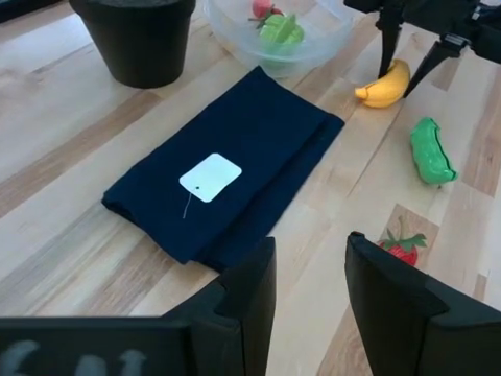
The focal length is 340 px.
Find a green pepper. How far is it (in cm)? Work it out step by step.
Pixel: (437, 172)
Endpoints: (415, 158), (442, 147)
Size in the image = √((442 − 415)² + (158 − 147)²) = 29 px
Physical size ≈ 2.8 cm
Distance from the camera = focal length × physical size ÷ size in the image = 340 × 2.8 ÷ 29 = 32.8 cm
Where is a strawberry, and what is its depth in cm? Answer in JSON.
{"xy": [401, 247], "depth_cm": 26.9}
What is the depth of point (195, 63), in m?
0.41
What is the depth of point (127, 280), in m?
0.25
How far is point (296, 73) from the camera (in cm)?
41.9
